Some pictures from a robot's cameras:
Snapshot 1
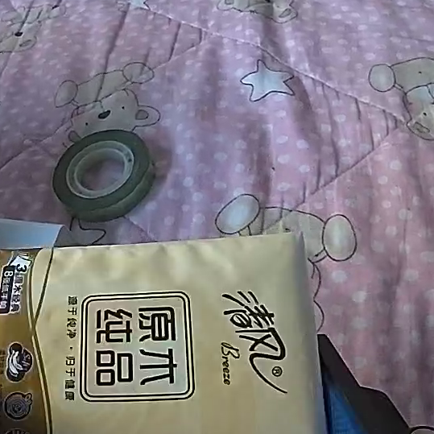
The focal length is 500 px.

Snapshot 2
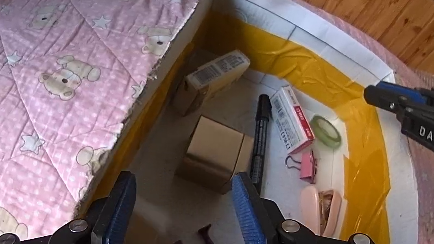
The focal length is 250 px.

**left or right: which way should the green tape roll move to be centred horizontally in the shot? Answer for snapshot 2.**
Left.

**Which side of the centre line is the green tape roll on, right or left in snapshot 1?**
Left.

